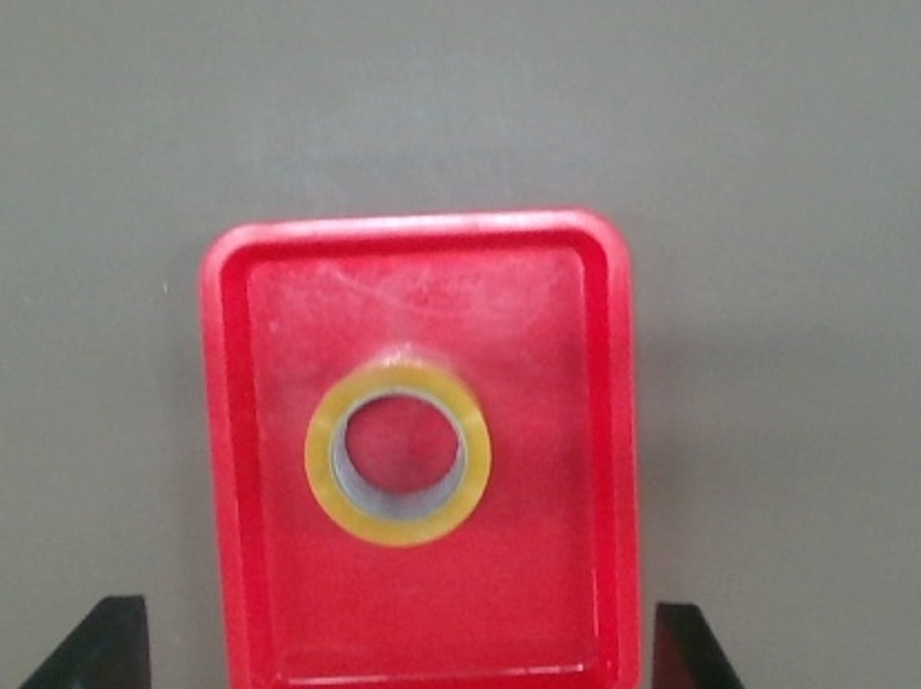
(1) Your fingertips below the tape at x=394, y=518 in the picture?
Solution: yes
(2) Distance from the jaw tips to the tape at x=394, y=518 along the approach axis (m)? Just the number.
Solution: 0.351
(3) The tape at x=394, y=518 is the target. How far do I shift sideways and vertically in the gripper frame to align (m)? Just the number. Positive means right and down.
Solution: -0.029, 0.109
